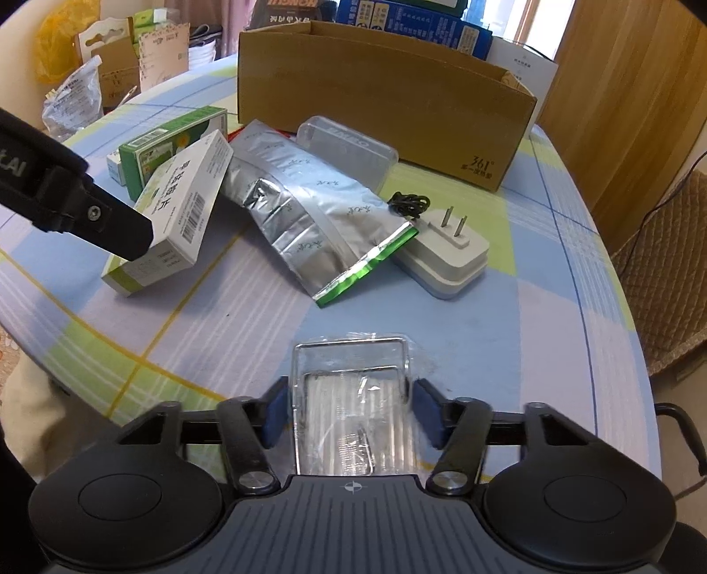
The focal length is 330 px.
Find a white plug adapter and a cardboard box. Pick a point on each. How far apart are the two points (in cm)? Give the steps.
White plug adapter: pixel (447, 254), depth: about 22.3 cm
Cardboard box: pixel (455, 114), depth: about 28.7 cm
Offset across the image: about 16.4 cm
Depth offset = 28.7 - 22.3 = 6.4 cm
Straight-line distance = sqrt(offset across the image^2 + depth offset^2) = sqrt(16.4^2 + 6.4^2) = 17.6 cm
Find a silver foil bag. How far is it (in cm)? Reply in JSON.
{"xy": [330, 228], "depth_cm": 21.1}
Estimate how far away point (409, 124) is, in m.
0.32
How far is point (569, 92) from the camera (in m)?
0.57
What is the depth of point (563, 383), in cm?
20.4
